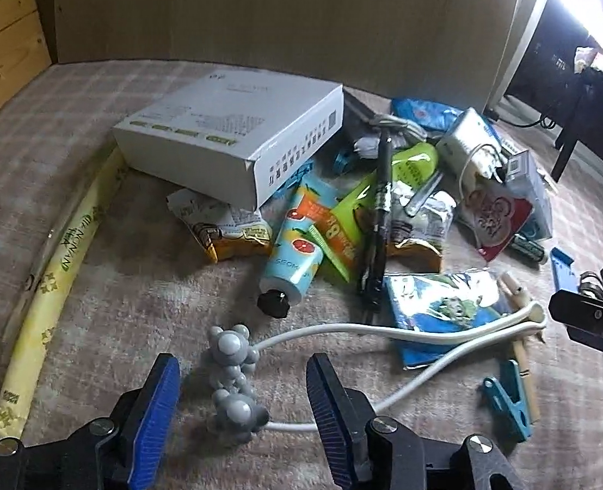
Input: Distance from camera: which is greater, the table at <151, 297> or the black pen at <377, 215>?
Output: The black pen.
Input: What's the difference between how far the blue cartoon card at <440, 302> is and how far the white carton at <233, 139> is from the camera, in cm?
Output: 2.7 cm.
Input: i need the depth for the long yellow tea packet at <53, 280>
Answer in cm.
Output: 14.9 cm.
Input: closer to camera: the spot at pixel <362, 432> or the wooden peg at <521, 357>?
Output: The spot at pixel <362, 432>.
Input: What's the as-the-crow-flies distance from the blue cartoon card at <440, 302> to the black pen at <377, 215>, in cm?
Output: 6.7 cm.
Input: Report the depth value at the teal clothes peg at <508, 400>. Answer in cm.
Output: 16.3 cm.
